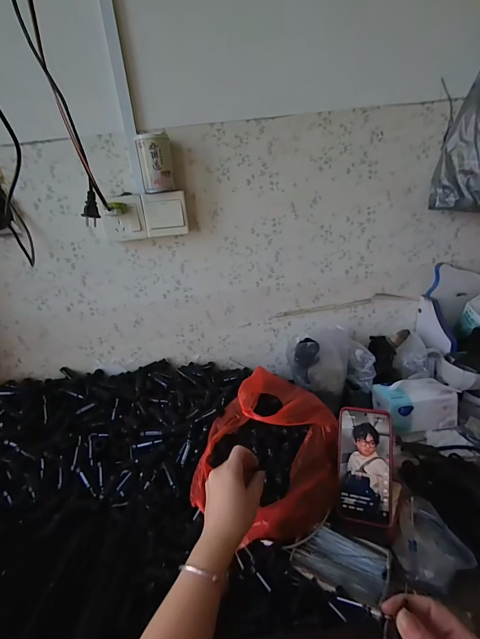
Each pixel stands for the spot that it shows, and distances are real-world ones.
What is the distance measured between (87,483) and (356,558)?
1.586ft

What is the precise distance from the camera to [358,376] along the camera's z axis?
2.525ft

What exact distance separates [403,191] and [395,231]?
9.0cm

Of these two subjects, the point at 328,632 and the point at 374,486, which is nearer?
the point at 328,632

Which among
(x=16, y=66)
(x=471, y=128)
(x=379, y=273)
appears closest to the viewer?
(x=16, y=66)

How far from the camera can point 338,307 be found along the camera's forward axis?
2.712ft

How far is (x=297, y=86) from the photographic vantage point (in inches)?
29.57

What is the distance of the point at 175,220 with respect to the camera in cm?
66.0

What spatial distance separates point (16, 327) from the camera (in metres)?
0.751

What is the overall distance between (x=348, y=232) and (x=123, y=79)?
1.826 feet

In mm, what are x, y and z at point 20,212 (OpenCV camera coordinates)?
(-450, -219, 656)

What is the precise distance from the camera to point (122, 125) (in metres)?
0.616

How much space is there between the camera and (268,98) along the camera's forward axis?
0.762 m

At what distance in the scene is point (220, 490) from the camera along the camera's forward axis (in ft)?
1.277

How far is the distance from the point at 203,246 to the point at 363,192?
0.383 m

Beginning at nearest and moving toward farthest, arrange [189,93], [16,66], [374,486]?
[374,486], [16,66], [189,93]

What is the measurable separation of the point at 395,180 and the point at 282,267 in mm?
317

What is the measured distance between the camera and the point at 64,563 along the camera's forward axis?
0.494 meters

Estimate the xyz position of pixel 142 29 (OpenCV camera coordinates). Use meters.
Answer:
(-0.181, -0.541, 0.598)

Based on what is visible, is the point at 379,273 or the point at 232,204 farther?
the point at 379,273

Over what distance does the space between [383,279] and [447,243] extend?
177 millimetres

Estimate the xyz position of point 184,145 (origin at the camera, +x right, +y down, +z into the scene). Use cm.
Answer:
(-11.2, -35.2, 64.6)

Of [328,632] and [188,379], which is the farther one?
[188,379]
